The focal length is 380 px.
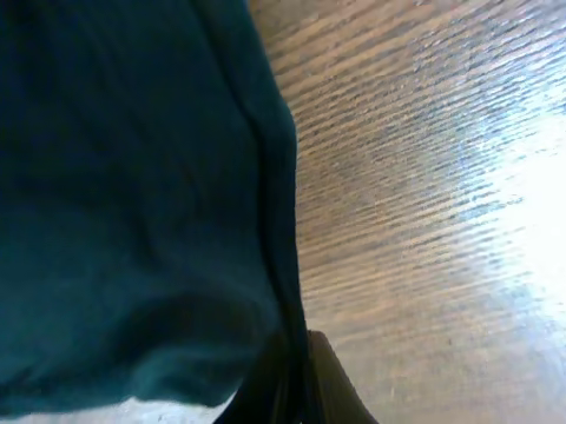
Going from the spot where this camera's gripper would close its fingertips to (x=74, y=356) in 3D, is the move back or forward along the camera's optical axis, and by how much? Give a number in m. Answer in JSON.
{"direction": "forward", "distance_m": 0.034}

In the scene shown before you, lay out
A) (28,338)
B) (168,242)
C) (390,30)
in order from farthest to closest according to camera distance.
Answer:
1. (28,338)
2. (168,242)
3. (390,30)

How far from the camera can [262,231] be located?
0.100m

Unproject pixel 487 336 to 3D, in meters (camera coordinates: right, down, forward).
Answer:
(0.062, 0.038, 0.114)

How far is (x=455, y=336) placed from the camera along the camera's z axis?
0.116 m

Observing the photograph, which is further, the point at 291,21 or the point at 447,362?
the point at 447,362

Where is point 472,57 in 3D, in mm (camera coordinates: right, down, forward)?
(40, -33, 79)

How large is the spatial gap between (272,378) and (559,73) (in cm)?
8.4

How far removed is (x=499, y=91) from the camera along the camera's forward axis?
0.081m

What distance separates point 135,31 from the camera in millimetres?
79

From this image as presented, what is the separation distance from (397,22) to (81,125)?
7.5 centimetres

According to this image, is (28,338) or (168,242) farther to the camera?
(28,338)

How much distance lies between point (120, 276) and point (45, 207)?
27 mm

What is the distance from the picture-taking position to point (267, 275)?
0.339 feet

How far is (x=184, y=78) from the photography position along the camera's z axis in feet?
0.275

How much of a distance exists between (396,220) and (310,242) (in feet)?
0.079

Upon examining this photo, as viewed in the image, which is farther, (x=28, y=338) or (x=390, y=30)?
(x=28, y=338)

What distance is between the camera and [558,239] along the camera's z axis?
0.095 metres

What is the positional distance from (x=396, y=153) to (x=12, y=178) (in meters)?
0.098

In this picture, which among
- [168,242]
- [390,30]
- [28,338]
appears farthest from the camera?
[28,338]

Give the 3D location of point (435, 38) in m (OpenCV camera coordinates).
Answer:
(0.032, -0.036, 0.078)

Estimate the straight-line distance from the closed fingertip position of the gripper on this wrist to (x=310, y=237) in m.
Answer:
0.030

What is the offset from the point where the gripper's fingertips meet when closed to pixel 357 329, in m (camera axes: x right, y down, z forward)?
(0.021, 0.003, 0.025)

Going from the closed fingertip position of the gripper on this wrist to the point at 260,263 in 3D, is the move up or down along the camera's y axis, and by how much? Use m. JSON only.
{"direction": "up", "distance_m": 0.021}

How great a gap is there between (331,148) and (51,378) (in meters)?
0.130

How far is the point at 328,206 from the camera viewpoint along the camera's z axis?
10.1 cm

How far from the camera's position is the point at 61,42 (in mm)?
82
